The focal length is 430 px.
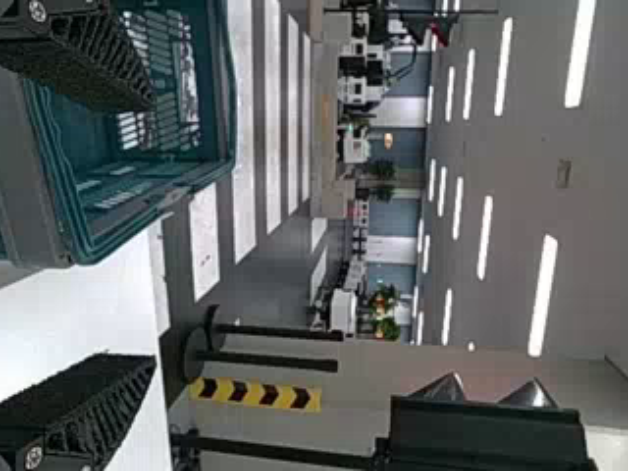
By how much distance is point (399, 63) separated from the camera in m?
12.81

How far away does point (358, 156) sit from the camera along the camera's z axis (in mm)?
9279

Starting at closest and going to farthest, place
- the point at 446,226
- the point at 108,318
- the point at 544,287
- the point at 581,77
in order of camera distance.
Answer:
the point at 108,318 → the point at 581,77 → the point at 544,287 → the point at 446,226

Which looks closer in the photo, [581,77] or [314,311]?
[581,77]

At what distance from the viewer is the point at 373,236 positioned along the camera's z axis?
1358.9 cm

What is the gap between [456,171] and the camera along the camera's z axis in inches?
343.75

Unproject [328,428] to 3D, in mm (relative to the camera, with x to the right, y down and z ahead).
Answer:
(87, 1142, 2509)

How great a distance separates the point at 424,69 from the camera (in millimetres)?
12521

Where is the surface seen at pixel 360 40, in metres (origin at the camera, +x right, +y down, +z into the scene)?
(0.910, -3.864, 8.359)

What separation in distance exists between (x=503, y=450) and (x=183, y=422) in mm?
1780

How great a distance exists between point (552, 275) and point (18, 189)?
14.216 ft

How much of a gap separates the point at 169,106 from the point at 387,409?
2.32 metres

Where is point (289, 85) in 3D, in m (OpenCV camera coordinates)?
(-0.276, -1.697, 4.788)

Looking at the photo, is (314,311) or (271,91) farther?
(314,311)

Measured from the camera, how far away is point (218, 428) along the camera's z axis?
8.607 ft

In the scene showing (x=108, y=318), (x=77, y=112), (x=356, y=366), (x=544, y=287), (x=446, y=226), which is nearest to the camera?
(x=77, y=112)

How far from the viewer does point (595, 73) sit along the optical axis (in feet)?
10.67

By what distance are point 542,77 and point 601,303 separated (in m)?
2.53

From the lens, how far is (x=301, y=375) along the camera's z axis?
2.69 m

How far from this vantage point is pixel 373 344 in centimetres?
310.9

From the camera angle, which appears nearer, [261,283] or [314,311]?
[261,283]

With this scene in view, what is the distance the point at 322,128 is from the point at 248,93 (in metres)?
3.74

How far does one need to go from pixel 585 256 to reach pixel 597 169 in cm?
66.8
